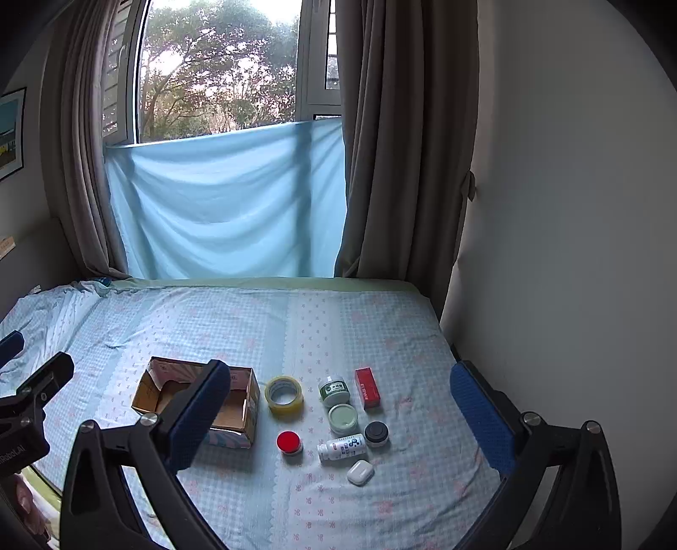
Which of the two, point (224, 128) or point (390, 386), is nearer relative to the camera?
point (390, 386)

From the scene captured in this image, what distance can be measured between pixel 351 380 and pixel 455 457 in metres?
0.354

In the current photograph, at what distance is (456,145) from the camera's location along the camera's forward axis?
2.510 feet

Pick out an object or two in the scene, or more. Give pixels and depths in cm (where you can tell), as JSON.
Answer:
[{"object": "green-labelled jar", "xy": [334, 391], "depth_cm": 59.4}, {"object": "red carton", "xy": [367, 387], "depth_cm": 62.5}, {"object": "yellow tape roll", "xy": [284, 393], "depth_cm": 64.5}, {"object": "open cardboard box", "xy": [233, 410], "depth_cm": 58.3}, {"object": "white wall", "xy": [571, 254]}, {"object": "white earbud case", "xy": [361, 472], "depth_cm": 46.1}]

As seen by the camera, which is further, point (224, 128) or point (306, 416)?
point (224, 128)

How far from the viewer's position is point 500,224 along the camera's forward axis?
0.705 metres

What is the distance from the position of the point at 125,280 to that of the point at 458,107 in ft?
5.514

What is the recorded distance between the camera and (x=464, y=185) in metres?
0.806

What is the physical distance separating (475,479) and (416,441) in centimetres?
18.6

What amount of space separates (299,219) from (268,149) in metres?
0.355

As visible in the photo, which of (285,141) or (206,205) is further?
(206,205)

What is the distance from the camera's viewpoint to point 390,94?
2.132 ft

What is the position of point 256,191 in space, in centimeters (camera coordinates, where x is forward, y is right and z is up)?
(106.0, -36.7, 43.7)

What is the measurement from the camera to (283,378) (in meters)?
0.643

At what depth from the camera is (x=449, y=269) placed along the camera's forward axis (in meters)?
1.013

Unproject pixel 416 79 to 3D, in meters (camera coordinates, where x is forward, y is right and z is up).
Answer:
(0.626, 0.260, 0.705)

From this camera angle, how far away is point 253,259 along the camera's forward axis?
1245 millimetres

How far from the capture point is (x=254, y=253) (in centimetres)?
123.0
